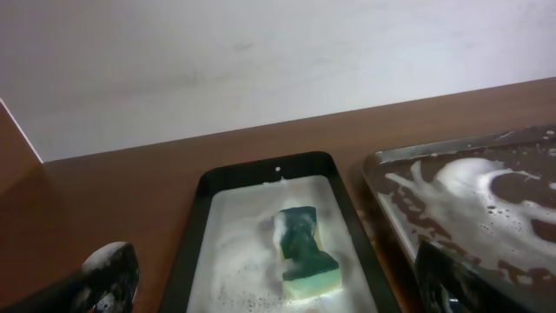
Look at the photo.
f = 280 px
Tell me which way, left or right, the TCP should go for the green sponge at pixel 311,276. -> right
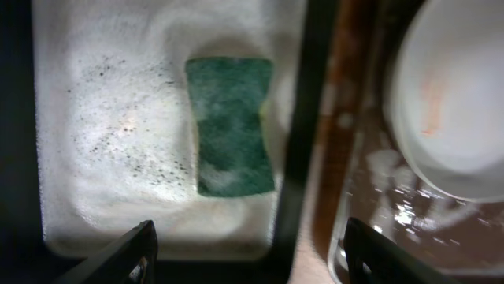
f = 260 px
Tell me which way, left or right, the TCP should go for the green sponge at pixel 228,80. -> left
